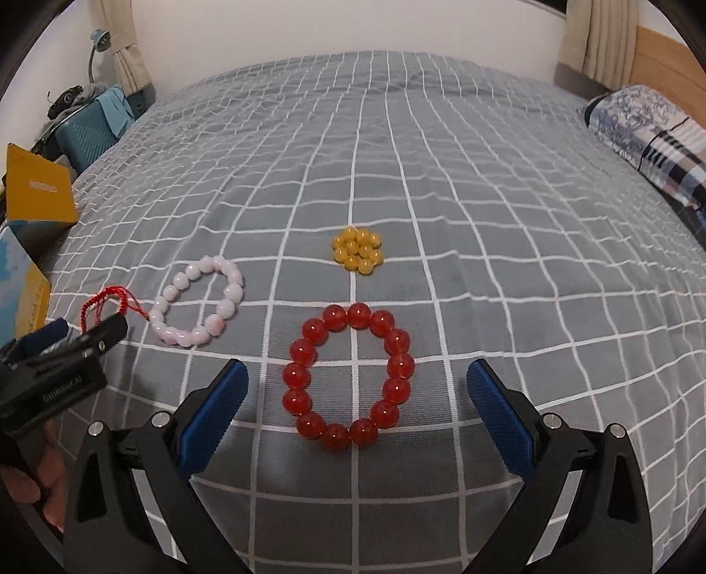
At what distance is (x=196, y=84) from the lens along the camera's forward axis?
2.321 ft

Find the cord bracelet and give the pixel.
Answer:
(106, 301)

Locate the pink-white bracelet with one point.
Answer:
(199, 303)

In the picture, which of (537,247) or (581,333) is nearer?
(581,333)

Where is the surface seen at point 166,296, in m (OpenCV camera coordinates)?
(-0.138, 0.006, 0.157)

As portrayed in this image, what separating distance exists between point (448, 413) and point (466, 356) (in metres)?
0.034

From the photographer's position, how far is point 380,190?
0.234 metres

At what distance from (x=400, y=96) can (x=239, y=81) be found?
58.0 centimetres

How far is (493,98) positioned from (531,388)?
0.738 metres

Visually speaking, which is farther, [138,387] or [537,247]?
[537,247]

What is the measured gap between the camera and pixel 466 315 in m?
0.152

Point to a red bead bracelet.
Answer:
(350,375)

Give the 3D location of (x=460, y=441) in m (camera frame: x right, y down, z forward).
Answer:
(0.048, 0.074, 0.110)

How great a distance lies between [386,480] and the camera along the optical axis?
4.01 inches

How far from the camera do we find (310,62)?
0.676 m

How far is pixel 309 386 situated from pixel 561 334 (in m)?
0.159

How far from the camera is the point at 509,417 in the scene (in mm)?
72

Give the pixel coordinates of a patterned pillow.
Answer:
(653,133)

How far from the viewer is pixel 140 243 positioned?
0.678 ft

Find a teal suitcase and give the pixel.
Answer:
[91,130]

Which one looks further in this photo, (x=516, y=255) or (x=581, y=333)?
(x=516, y=255)

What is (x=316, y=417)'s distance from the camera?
119mm
